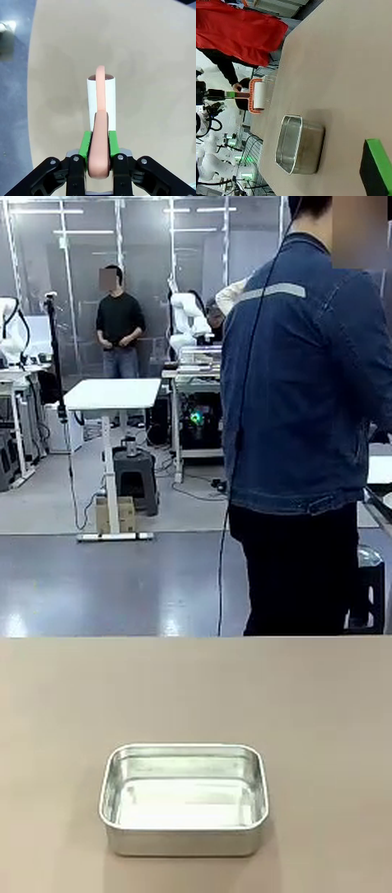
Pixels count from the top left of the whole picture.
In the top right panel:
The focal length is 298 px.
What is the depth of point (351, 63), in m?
0.56
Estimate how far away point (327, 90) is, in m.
0.66
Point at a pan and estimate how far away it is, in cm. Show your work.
Position in the image: (299, 146)
Opposite edges: (294, 173), (304, 121)
Apparent span = √((304 − 294)² + (173 − 121)²) = 53 px
True span ≈ 11.0 cm
Depth = focal length × true span ÷ apparent span = 298 × 11.0 ÷ 53 = 61.8 cm
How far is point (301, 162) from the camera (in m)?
0.58
